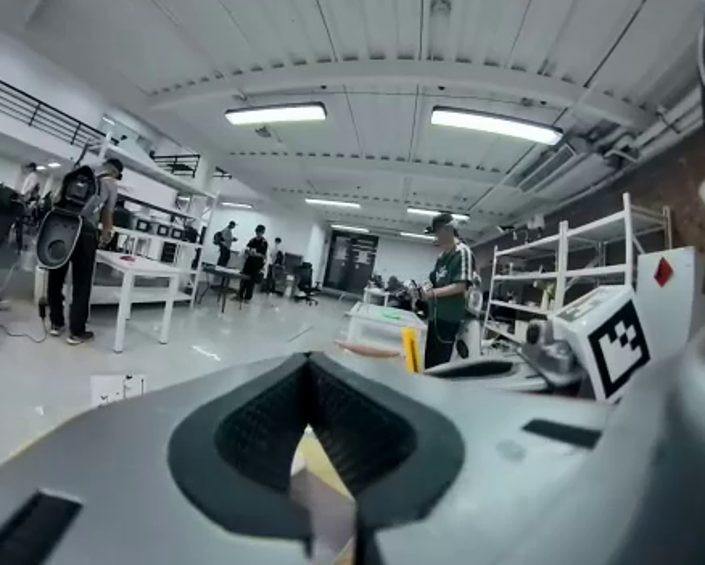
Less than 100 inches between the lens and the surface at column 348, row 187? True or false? False
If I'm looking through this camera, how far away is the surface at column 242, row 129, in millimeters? 2932 millimeters
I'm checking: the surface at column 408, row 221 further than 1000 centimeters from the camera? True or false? False
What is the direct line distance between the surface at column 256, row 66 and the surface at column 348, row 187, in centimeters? 308.8 centimeters
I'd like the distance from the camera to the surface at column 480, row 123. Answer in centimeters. 180.6 centimeters
